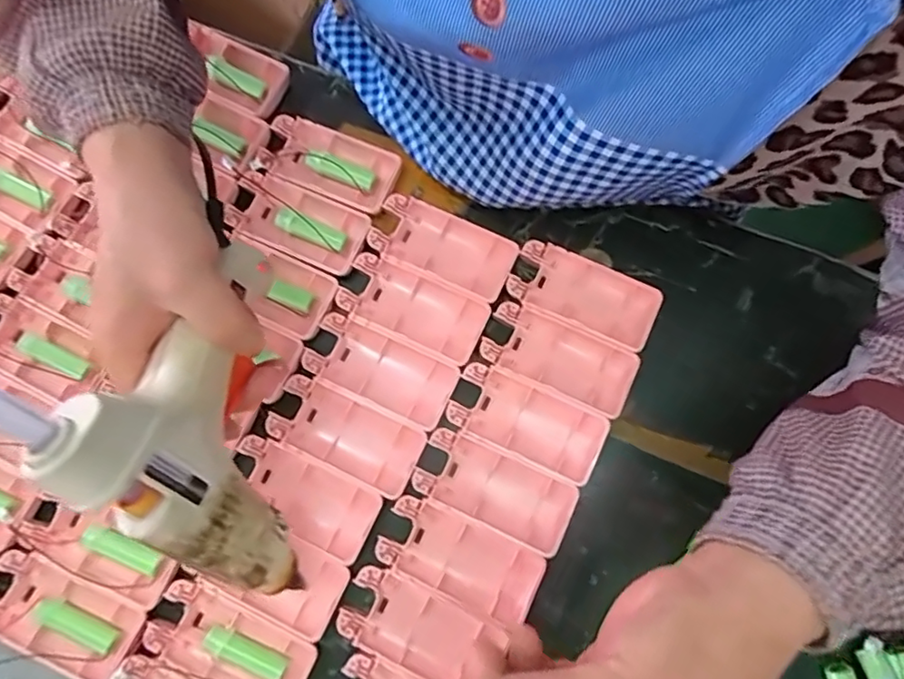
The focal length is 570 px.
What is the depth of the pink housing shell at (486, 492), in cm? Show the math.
Edges: (429, 442), (571, 516)
Actual span ~ 9.8 cm
Span in pixels = sqrt((571 - 429)**2 + (516 - 442)**2) = 160 px
Depth = focal length * actual span / span in pixels = 570 * 9.8 / 160 = 34.9 cm
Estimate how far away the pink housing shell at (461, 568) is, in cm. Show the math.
Edges: (392, 510), (538, 586)
Actual span ~ 9.8 cm
Span in pixels = sqrt((538 - 392)**2 + (586 - 510)**2) = 165 px
Depth = focal length * actual span / span in pixels = 570 * 9.8 / 165 = 33.9 cm
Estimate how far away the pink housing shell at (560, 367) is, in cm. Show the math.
Edges: (494, 316), (633, 382)
Actual span ~ 9.8 cm
Span in pixels = sqrt((633 - 494)**2 + (382 - 316)**2) = 154 px
Depth = focal length * actual span / span in pixels = 570 * 9.8 / 154 = 36.3 cm
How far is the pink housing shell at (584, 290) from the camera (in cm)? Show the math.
Edges: (520, 255), (657, 315)
Actual span ~ 9.7 cm
Span in pixels = sqrt((657 - 520)**2 + (315 - 255)**2) = 150 px
Depth = focal length * actual span / span in pixels = 570 * 9.7 / 150 = 36.9 cm
